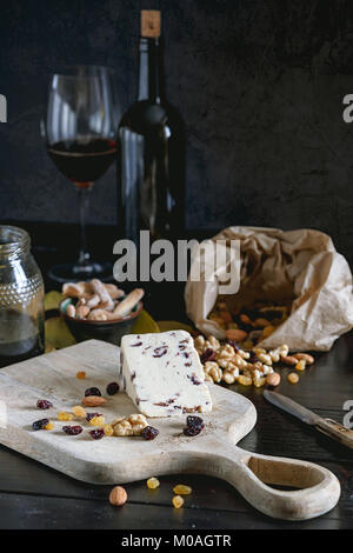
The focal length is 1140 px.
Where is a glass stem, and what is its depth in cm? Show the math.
Position in the image: (82, 225)
Edges: (84, 187), (84, 266)
Size in the image = 266 - 187 = 79 px
Actual size ~ 8.9 cm
Depth = focal length * actual size / size in the image = 1140 * 8.9 / 79 = 128.4 cm
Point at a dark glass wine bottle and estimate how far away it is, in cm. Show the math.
Position in the image: (151, 148)
Edges: (151, 12), (153, 238)
Size in the image = sqrt((153 - 151)**2 + (238 - 12)**2) = 226 px
Actual size ~ 23.9 cm
Depth = focal length * actual size / size in the image = 1140 * 23.9 / 226 = 120.6 cm
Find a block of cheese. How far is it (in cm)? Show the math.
Position in the image: (164, 374)
Edges: (125, 335), (205, 412)
Size in the image = sqrt((205 - 125)**2 + (412 - 335)**2) = 111 px
Actual size ~ 9.6 cm
Depth = focal length * actual size / size in the image = 1140 * 9.6 / 111 = 98.6 cm
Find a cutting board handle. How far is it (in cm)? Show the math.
Position in the image: (285, 475)
Edges: (231, 471), (338, 499)
Size in the image = sqrt((338 - 231)**2 + (499 - 471)**2) = 111 px
Actual size ~ 8.6 cm
Depth = focal length * actual size / size in the image = 1140 * 8.6 / 111 = 88.3 cm
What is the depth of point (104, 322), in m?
1.11
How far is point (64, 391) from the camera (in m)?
1.02
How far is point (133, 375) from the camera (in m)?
0.99
